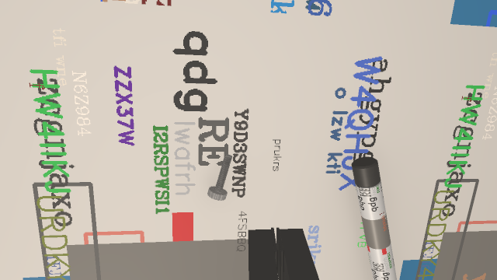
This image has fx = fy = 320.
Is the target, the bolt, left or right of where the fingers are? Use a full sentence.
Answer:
The bolt lies to the gripper's left.
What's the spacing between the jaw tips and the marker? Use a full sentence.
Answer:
The separation between the fingertips and the marker measures 4.3 inches.
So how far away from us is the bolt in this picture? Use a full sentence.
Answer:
The depth of the bolt is 7.8 inches.
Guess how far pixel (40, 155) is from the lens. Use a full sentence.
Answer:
Measured from the camera, pixel (40, 155) is 7.4 inches away.
